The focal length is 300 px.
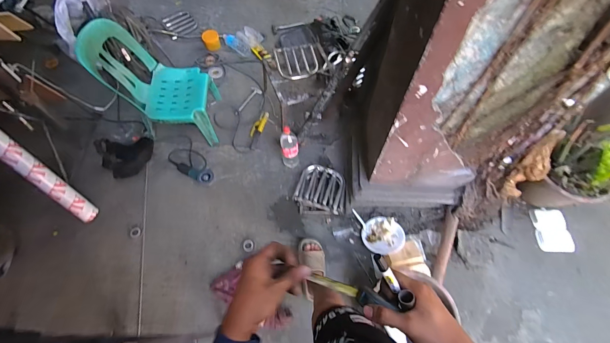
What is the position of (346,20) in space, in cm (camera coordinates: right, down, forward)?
(33.5, -122.9, 241.0)

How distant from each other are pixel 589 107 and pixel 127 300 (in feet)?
8.066

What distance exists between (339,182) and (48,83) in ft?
5.363

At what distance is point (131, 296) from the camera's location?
1469 mm

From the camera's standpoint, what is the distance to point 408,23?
96.0 centimetres

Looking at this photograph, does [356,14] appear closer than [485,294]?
No

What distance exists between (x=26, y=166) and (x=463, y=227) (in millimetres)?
2147

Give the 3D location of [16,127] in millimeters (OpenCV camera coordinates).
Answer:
(-1484, -225, 1526)

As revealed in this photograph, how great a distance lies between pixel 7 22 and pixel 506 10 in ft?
7.901

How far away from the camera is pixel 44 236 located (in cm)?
159.3

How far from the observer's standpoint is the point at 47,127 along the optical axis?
61.27 inches

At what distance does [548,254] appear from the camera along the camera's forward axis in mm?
1573

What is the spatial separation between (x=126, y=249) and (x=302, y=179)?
1012 mm

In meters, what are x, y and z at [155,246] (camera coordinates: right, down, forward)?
(-0.799, 0.399, 1.584)

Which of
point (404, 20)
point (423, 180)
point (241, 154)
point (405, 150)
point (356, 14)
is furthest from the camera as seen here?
point (356, 14)

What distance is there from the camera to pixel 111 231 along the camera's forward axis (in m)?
1.611

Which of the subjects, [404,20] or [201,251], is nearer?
[404,20]

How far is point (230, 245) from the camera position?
5.186ft

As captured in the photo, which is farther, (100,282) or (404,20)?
(100,282)

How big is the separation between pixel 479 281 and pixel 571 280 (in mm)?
462

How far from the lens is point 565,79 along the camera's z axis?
86.3cm

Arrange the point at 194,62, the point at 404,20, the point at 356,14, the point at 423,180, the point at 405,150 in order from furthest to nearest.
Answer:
the point at 356,14
the point at 194,62
the point at 423,180
the point at 405,150
the point at 404,20

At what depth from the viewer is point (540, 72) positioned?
85.5 cm
